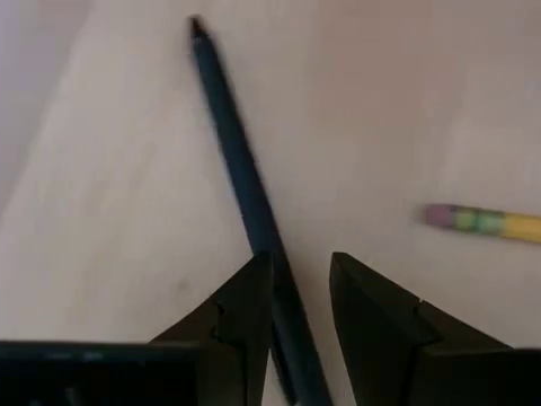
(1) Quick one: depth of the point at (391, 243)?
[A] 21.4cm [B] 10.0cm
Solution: [B]
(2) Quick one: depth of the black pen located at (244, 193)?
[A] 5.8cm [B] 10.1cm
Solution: [B]
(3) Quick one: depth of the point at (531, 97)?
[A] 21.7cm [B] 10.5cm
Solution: [B]
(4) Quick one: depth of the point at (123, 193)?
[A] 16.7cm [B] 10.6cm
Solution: [B]
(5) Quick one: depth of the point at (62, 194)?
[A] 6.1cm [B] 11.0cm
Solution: [B]
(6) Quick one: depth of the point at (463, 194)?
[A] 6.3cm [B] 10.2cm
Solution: [B]
